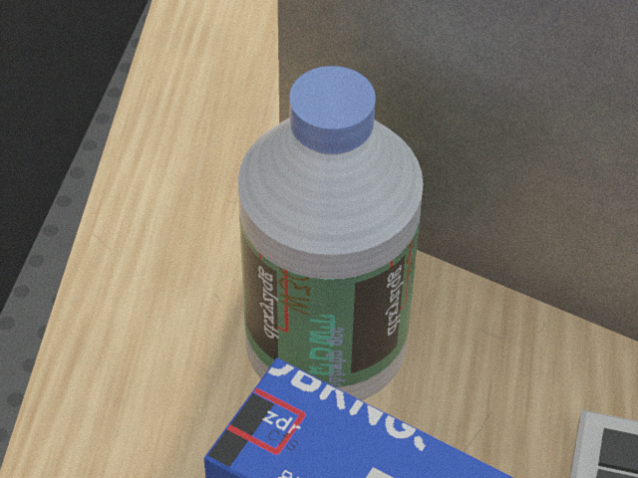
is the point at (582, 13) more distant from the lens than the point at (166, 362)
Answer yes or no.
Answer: no
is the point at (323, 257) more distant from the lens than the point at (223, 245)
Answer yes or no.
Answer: no
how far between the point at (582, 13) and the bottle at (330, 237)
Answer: about 119 mm
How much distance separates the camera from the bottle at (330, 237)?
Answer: about 555 mm
